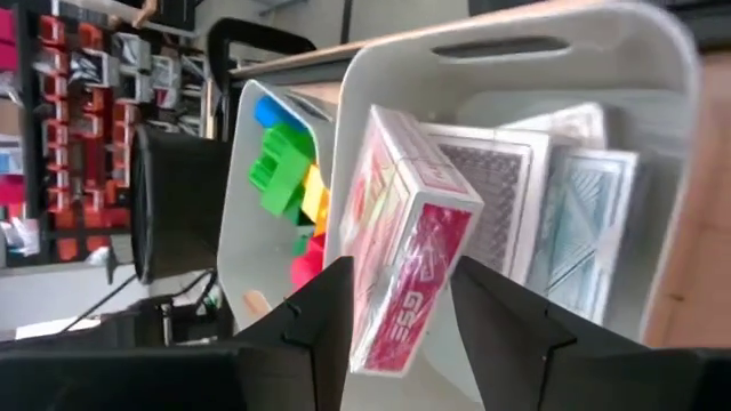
1. Imagine wiping the image blank with a sideways stroke beginning at the left border. Does the playing cards at (x=571, y=228) vanish ahead of the centre point?
no
2. If I widen the canvas only on the side opposite where the playing cards at (x=571, y=228) lies relative to the gripper, do I extend the right or left edge?
left
